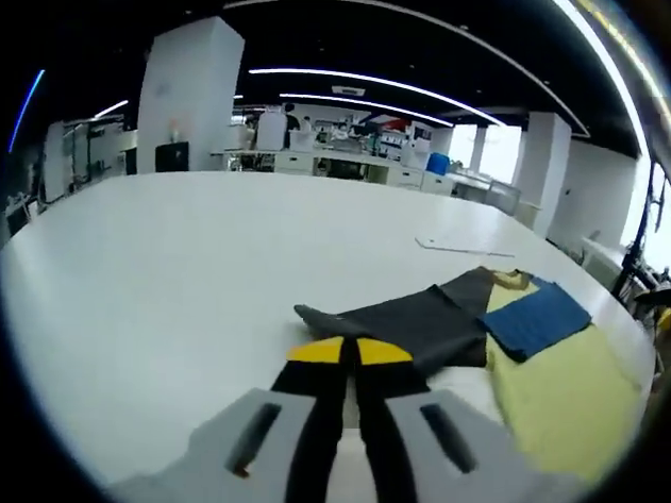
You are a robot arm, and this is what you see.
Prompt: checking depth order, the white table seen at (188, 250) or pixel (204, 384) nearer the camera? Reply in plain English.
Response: Pixel (204, 384) is in front.

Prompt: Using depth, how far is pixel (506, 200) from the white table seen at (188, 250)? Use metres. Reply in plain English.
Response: Roughly 2.951 m in a straight line.

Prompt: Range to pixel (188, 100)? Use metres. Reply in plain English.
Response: Somewhere near 1.596 m.

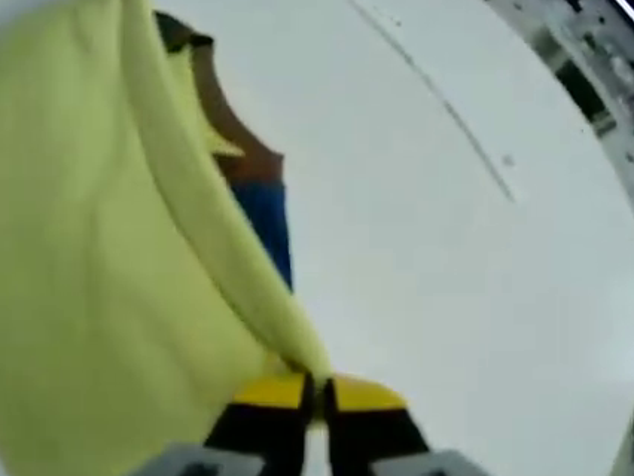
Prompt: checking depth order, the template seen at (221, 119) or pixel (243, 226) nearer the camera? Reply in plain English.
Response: Pixel (243, 226) is in front.

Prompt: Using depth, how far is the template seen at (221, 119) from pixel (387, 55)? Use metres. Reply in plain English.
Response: Roughly 0.193 m in a straight line.

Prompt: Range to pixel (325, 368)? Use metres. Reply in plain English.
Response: Somewhere near 0.118 m.

